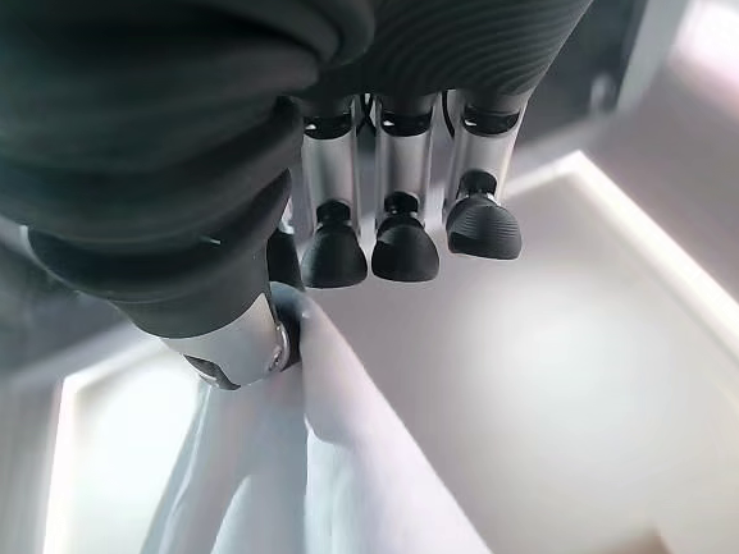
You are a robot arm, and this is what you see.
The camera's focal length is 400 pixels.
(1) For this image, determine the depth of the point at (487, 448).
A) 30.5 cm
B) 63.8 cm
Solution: A)
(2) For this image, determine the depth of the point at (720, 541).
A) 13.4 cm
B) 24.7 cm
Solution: B)
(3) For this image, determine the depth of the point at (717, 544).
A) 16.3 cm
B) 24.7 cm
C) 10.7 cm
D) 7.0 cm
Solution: B)
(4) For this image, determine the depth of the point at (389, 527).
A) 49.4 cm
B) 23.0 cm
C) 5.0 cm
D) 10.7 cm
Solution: D)
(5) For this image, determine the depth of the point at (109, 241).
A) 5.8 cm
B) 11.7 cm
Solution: A)
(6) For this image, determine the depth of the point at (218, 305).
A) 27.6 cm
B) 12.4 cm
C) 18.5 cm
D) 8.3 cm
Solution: D)
